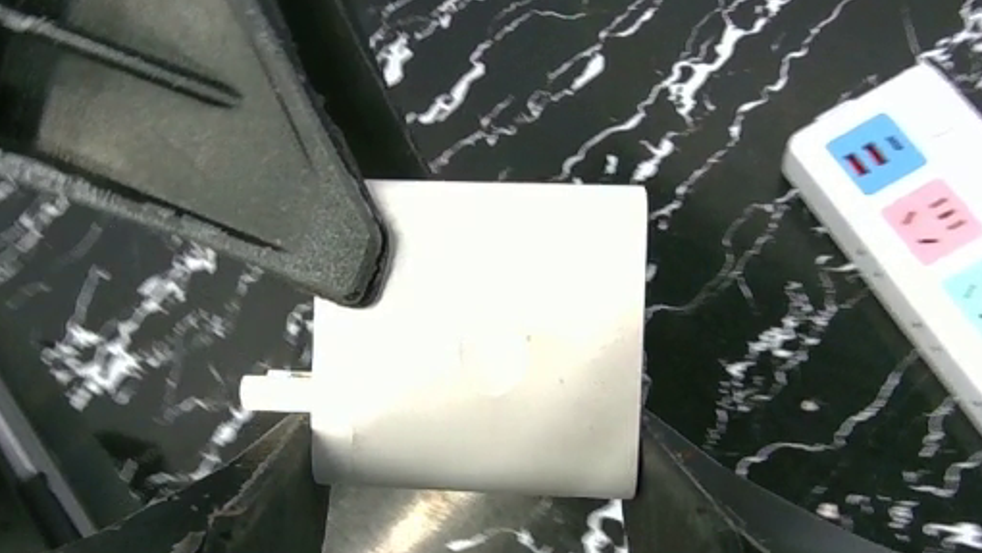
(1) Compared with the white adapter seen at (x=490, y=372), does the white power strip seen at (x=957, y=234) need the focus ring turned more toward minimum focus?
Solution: No
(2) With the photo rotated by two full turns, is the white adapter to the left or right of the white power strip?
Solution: Left
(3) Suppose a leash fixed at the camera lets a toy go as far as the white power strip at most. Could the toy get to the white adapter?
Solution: Yes
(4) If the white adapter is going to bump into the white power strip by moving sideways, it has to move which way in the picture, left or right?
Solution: Right
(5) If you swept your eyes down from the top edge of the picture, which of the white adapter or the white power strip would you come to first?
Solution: The white power strip
